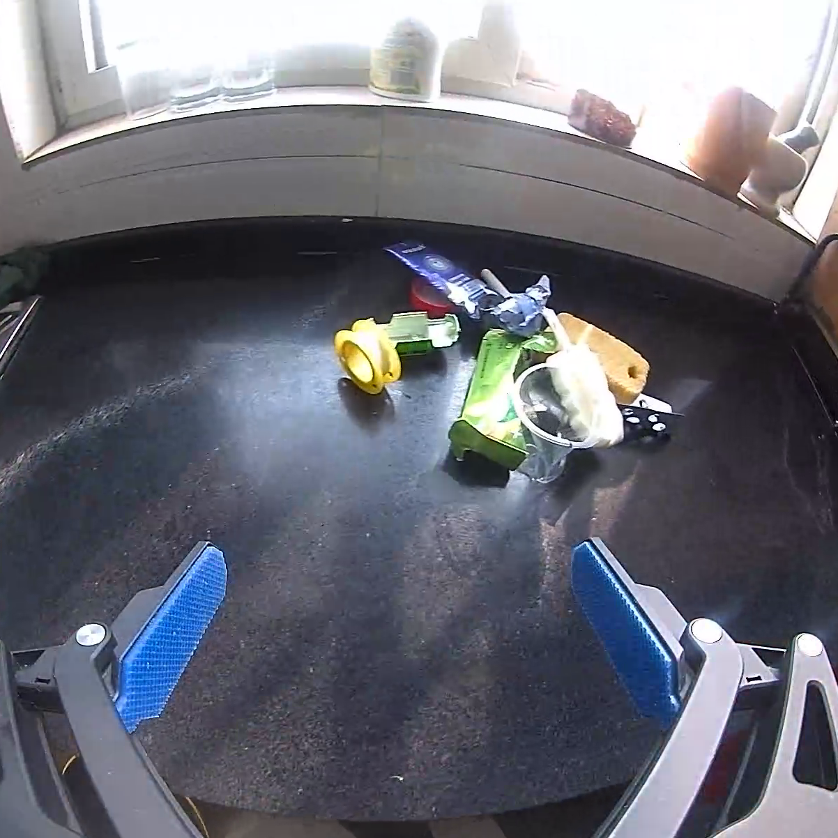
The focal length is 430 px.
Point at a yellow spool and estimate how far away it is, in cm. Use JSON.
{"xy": [367, 353], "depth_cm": 31.3}
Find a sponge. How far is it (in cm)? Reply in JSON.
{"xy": [627, 371], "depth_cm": 34.6}
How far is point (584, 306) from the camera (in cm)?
44.5
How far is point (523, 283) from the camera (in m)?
0.456
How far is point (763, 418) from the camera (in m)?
0.383
